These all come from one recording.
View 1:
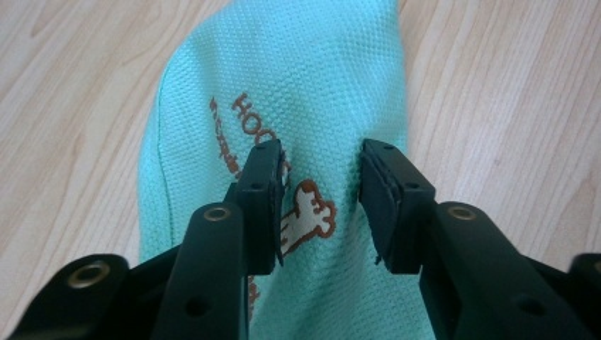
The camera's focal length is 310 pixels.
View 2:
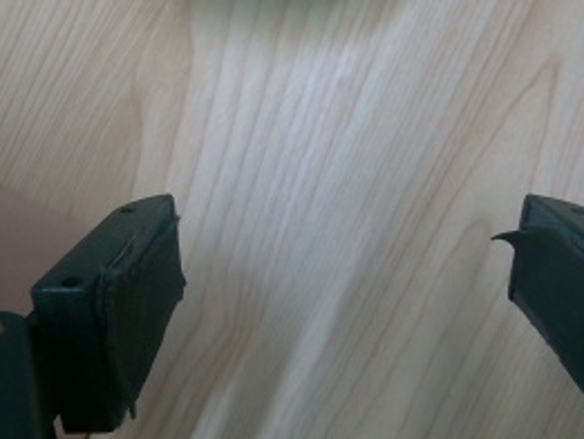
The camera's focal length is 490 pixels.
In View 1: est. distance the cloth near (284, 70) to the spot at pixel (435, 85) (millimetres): 79
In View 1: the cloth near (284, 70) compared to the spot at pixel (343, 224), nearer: spot at pixel (343, 224)
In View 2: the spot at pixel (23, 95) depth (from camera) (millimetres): 199
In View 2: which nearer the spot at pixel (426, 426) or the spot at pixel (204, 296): spot at pixel (426, 426)
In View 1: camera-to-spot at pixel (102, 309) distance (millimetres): 50
